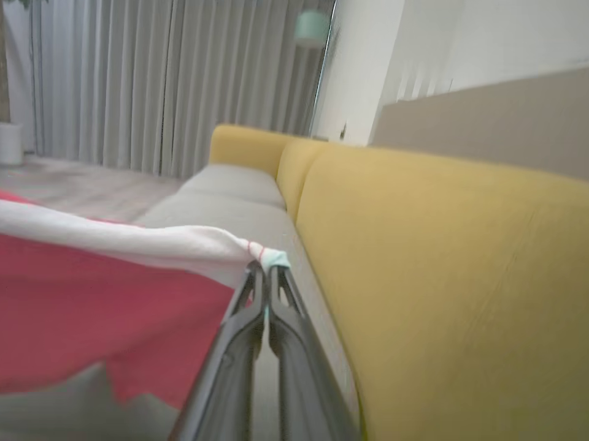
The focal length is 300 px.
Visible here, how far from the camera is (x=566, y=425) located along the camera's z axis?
37.3 centimetres

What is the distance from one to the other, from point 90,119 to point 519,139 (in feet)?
11.85

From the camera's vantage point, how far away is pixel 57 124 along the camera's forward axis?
2989 mm

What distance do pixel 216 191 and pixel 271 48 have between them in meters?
2.31

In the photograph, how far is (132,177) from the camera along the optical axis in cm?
287.1

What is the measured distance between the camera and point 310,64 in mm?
3199

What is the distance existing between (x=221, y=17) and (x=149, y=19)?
0.70 m

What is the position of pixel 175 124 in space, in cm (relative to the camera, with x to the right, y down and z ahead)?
(-125.9, -102.0, 316.2)

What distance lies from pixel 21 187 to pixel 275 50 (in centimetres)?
254.4

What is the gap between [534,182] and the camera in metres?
0.38

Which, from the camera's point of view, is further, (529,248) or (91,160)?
(91,160)

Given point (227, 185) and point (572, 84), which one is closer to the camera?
point (572, 84)

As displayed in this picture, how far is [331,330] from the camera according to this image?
0.55 metres

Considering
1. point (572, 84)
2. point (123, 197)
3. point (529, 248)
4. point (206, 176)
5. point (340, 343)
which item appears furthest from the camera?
point (123, 197)

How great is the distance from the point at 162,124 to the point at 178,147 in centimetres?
27.5

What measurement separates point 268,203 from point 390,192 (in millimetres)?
931

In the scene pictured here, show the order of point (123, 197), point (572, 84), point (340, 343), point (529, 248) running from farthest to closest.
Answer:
point (123, 197)
point (572, 84)
point (340, 343)
point (529, 248)

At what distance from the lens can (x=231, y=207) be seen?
3.741 feet

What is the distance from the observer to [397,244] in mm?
497

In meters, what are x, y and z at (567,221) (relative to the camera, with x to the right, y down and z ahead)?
(0.280, 0.001, 0.329)

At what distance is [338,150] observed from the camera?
1.13m

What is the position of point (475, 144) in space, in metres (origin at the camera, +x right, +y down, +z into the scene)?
(0.470, -0.195, 0.845)
